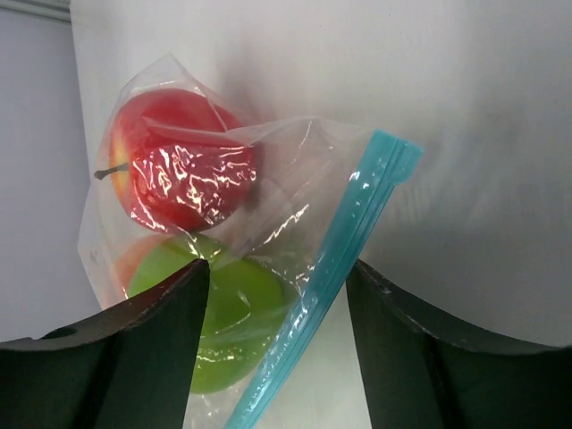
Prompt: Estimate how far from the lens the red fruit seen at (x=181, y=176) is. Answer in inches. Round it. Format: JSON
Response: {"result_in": 7}

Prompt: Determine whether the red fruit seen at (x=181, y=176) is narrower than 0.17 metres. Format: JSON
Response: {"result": true}

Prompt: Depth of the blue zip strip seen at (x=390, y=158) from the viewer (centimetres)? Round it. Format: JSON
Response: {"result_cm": 10}

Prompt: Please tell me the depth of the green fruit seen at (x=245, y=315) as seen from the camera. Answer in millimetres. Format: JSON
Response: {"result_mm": 150}

